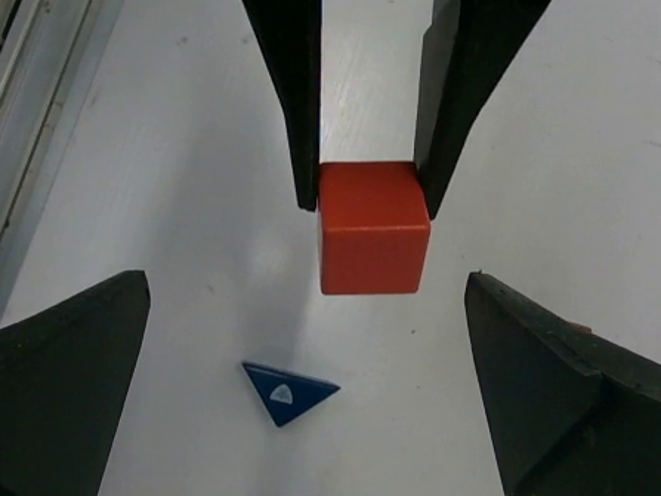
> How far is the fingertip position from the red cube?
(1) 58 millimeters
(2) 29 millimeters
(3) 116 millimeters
2
